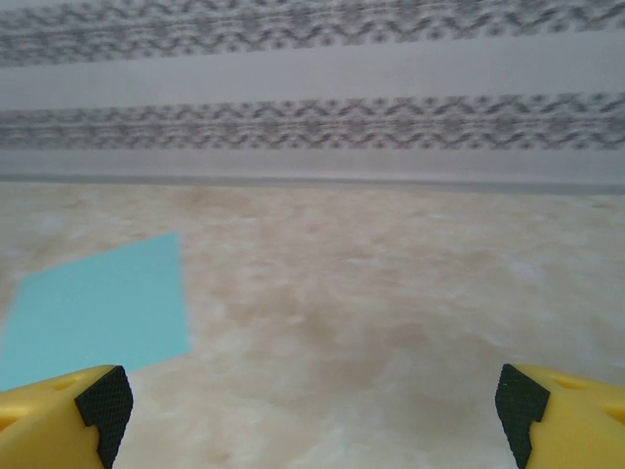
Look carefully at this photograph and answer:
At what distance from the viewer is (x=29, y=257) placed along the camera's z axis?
49.0 cm

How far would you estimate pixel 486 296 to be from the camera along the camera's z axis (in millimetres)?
363

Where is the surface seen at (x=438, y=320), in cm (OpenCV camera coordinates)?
(11.5, 7.5, 34.9)

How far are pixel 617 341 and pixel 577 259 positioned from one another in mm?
96

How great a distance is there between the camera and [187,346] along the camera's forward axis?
14.20 inches

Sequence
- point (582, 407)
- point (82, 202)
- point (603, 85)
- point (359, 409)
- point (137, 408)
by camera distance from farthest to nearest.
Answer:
point (82, 202) → point (603, 85) → point (137, 408) → point (359, 409) → point (582, 407)

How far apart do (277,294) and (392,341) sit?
124mm

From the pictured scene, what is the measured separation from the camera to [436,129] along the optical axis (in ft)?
1.579

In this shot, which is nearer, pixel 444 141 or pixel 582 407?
pixel 582 407

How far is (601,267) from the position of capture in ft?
1.225

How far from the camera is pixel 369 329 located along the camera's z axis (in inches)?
13.84

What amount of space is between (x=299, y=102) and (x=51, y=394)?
1.540ft

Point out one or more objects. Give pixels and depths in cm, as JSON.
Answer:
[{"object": "sheet", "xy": [99, 313], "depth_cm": 40.4}]

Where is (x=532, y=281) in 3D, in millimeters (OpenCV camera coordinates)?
(214, 42, 370)

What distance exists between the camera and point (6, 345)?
386 millimetres

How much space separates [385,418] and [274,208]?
0.297m

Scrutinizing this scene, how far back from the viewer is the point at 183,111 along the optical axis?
1.774ft

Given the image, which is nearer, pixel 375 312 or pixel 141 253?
pixel 375 312
